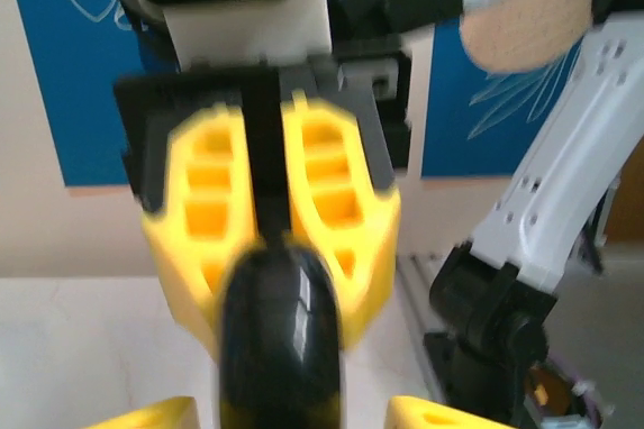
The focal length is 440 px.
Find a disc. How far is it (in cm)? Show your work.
Pixel: (280, 380)
Edges: (219, 371), (341, 371)
Size in pixels = 341 - 219 = 122 px
Physical size ≈ 2.0 cm
Depth = focal length * physical size / size in pixels = 440 * 2.0 / 122 = 7.2 cm
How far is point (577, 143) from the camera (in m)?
0.309
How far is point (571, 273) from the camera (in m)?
0.629
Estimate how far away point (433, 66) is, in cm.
58.0
